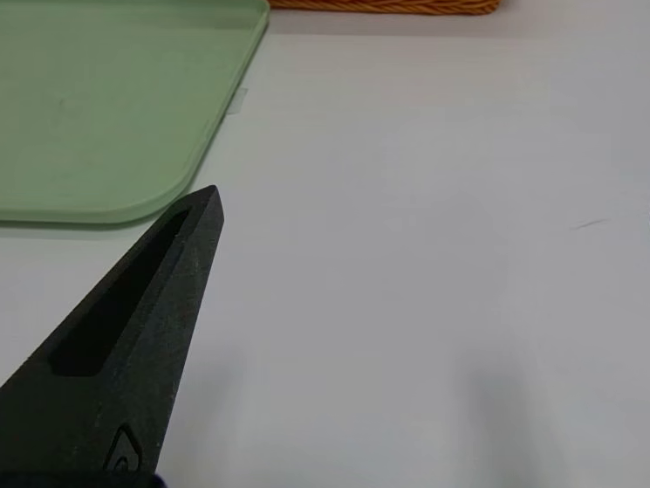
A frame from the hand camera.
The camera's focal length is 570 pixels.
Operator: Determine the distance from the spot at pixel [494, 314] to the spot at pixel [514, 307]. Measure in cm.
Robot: 0.9cm.
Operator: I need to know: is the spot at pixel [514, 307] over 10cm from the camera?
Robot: Yes.
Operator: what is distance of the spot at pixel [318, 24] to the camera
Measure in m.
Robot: 0.437m.
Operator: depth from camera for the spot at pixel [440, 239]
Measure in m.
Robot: 0.259m.
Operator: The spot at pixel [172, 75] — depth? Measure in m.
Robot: 0.382m.
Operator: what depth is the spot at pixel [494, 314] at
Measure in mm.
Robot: 225mm.
